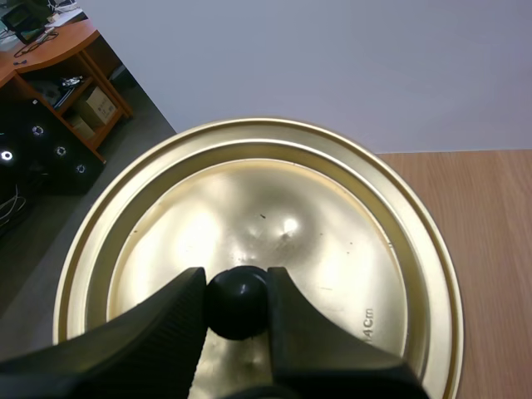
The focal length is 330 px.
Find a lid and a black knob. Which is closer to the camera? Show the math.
Lid: pixel (264, 193), depth ≈ 15.0 cm
Black knob: pixel (237, 293), depth ≈ 11.5 cm
Compare the depths: 11.5 < 15.0
Answer: black knob
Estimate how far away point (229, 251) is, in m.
0.145
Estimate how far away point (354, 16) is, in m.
0.366
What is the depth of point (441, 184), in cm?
46.4
